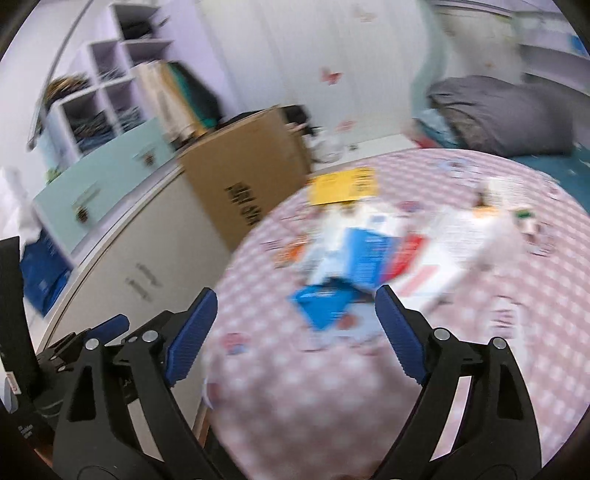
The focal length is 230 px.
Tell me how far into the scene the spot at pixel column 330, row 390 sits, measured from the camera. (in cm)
14.6 centimeters

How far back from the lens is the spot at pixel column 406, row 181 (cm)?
33.4 centimeters

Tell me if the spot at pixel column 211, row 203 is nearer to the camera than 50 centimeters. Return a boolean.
false

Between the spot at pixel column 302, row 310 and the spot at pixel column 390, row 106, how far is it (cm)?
148.8 centimeters

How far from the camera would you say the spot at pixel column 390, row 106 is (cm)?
125.7 centimeters

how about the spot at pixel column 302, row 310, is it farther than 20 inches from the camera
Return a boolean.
false

